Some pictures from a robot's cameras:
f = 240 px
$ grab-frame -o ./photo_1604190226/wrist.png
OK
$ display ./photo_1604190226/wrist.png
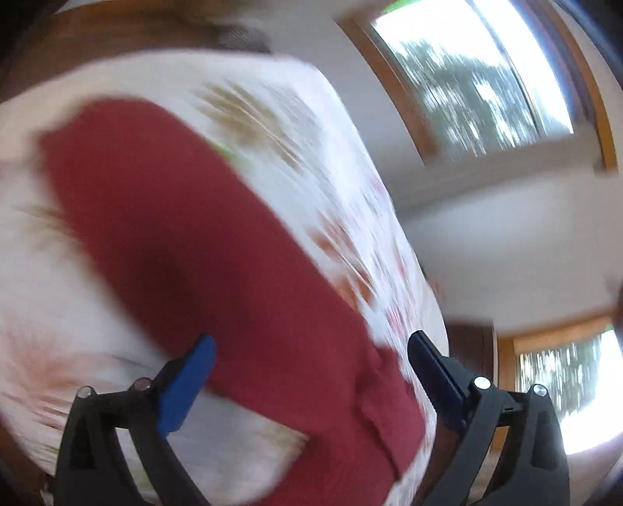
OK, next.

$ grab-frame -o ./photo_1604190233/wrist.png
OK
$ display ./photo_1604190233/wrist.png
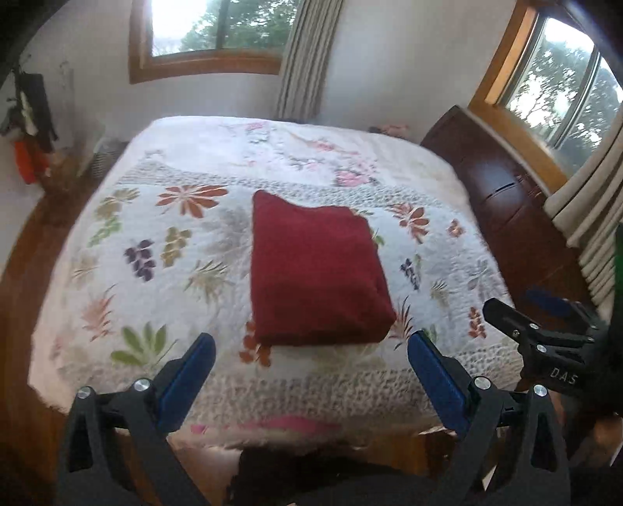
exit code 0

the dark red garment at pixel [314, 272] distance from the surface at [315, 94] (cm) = 173
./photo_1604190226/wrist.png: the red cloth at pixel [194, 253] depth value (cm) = 14
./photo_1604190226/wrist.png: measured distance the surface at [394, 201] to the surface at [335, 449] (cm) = 175
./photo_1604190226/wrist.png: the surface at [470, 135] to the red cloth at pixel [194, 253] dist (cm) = 196
